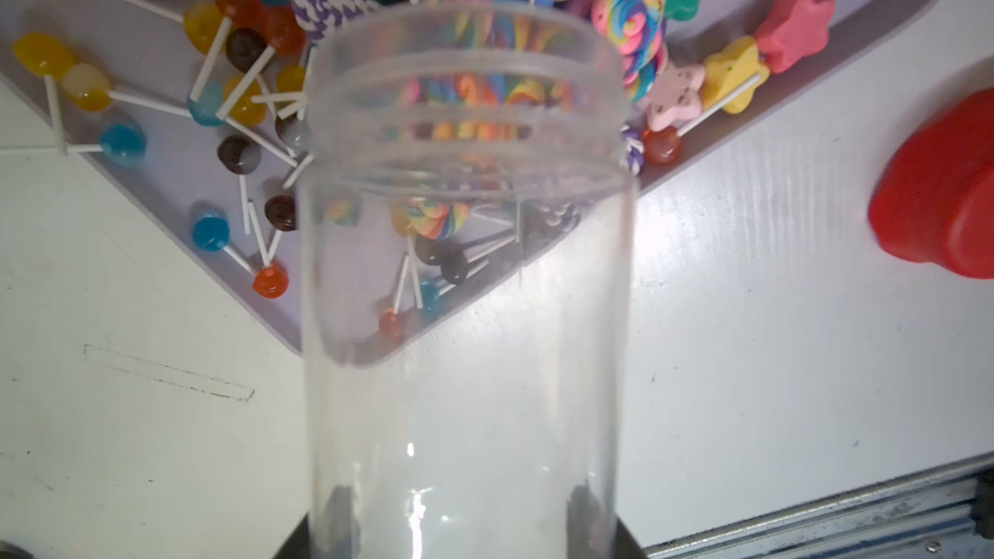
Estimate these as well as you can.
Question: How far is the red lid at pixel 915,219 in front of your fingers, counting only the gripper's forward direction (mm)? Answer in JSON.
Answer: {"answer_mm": 100}

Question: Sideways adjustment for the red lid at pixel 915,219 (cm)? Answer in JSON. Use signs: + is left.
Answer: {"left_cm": -19.6}

